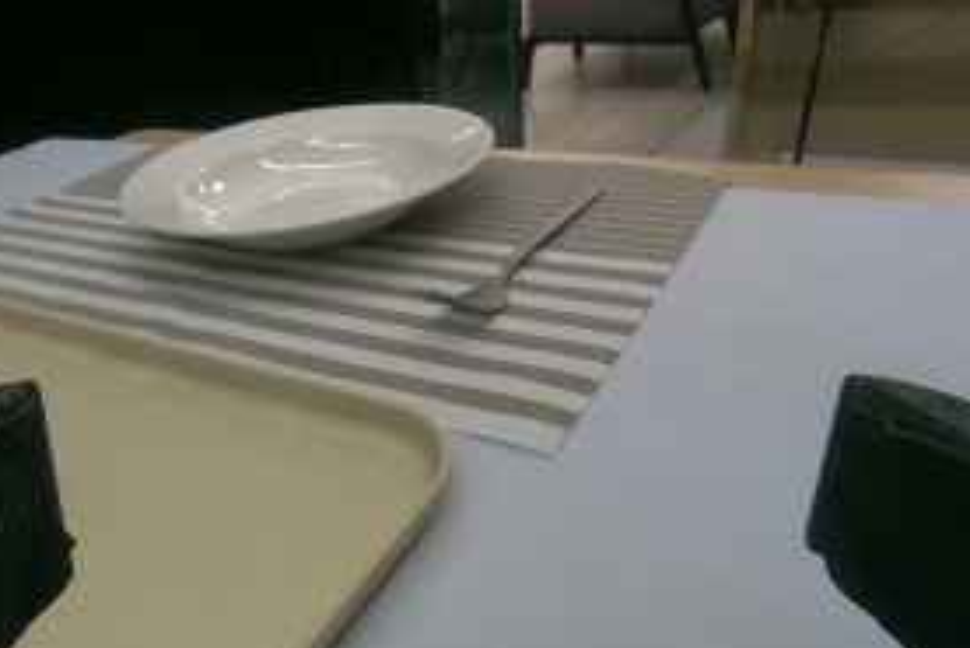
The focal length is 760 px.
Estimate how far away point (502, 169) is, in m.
0.486
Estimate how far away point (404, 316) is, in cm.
34.2
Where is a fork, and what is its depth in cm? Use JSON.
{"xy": [481, 299], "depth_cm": 34.2}
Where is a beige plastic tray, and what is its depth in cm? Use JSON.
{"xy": [250, 481], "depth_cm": 25.5}
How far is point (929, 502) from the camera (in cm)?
7.3
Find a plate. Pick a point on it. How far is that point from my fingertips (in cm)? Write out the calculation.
Where the fingertips would meet: at (440, 464), depth ~ 11.2 cm
Plate: at (292, 183), depth ~ 47.9 cm
Ahead = object depth - fingertip depth = 47.9 - 11.2 = 36.7 cm
Right of the fingertips ~ -6.4 cm
Down from the fingertips ~ -15.5 cm
Total distance = sqrt(ahead**2 + right**2 + down**2) = sqrt(36.7**2 + (-6.4)**2 + (-15.5)**2) = 40.3 cm
